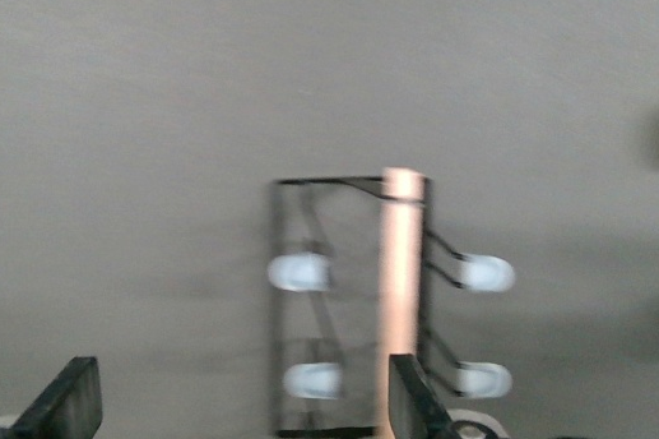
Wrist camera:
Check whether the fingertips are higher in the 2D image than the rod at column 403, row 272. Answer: No.
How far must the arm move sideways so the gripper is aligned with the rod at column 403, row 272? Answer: Just about 7.6 cm to the right.
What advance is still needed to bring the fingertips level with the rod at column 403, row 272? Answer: 9.5 cm or so.
